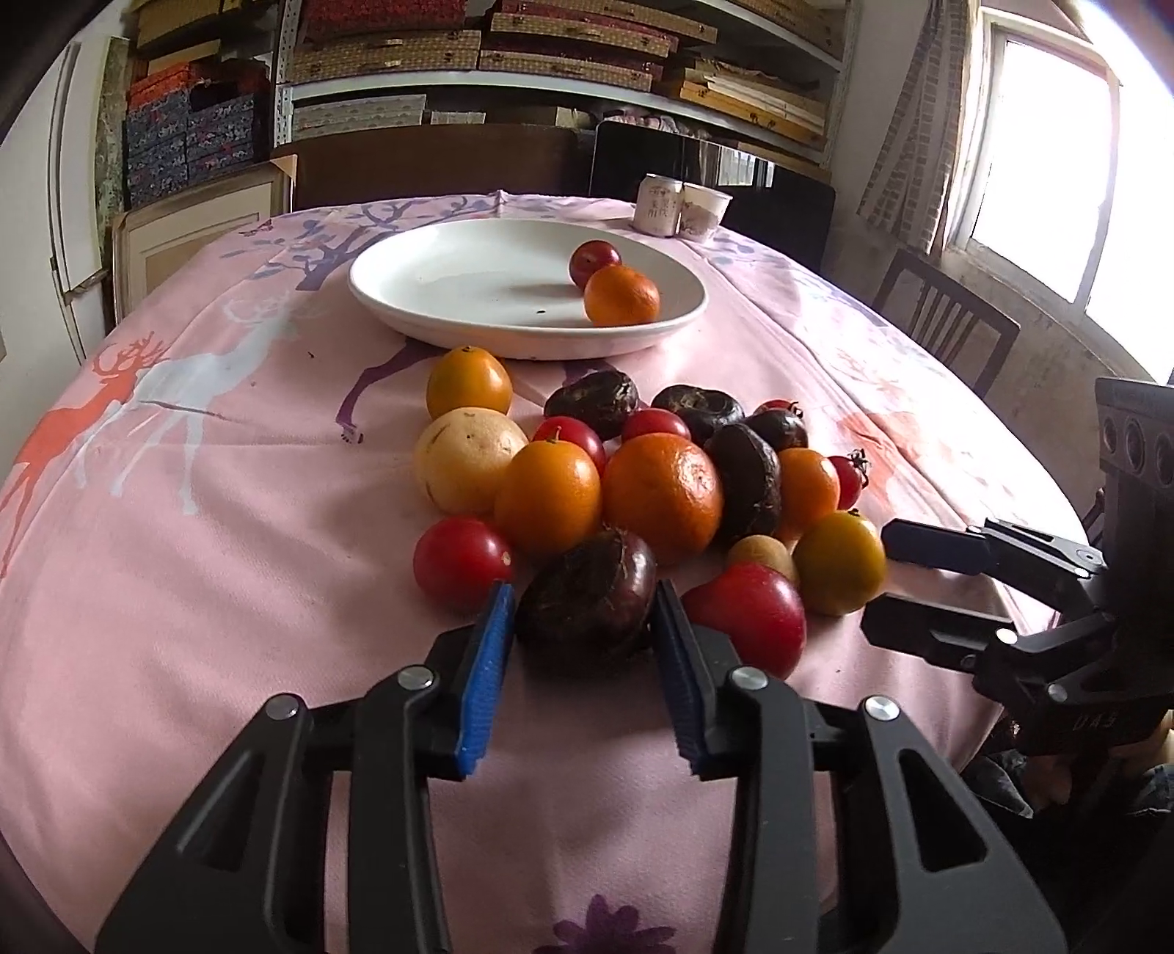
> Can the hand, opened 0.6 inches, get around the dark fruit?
no
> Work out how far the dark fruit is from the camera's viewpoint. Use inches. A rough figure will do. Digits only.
4
